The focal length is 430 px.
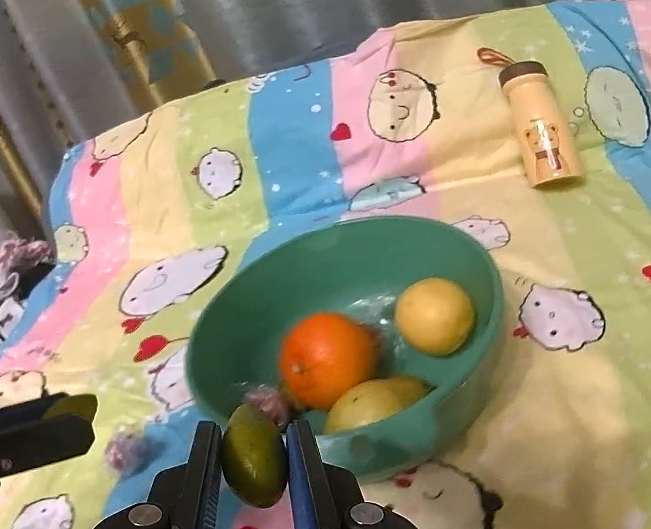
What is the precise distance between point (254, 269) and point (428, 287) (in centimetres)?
13.6

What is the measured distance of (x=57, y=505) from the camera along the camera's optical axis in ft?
0.865

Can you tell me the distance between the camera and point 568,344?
0.258 metres

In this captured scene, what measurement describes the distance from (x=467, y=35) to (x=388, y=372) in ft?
1.461

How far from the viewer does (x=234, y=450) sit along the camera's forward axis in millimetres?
104

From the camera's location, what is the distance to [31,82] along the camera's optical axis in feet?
2.961

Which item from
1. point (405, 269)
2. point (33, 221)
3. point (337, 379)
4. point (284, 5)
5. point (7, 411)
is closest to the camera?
point (7, 411)

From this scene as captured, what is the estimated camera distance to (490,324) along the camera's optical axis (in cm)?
20.3

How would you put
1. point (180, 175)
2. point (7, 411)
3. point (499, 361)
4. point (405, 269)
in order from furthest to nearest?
point (180, 175) > point (405, 269) > point (499, 361) > point (7, 411)

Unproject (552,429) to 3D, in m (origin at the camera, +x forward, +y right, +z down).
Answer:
(0.213, 0.138, 0.089)

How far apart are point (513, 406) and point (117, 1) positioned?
3.581 feet

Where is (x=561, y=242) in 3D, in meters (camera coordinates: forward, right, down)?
(0.353, 0.218, -0.026)

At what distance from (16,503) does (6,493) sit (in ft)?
0.091

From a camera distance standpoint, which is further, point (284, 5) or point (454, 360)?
point (284, 5)

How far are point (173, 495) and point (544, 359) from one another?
254 mm

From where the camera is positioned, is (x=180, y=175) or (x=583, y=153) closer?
(x=583, y=153)

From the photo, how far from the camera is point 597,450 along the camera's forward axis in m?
0.190

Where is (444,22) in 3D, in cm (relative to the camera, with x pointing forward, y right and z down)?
(47.5, 16.3, -31.2)

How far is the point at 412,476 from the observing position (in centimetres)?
22.2

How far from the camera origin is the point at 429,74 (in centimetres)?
49.5

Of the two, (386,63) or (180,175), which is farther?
(180,175)

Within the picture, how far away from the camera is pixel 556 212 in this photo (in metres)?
0.394

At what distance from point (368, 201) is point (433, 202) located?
10.3 centimetres
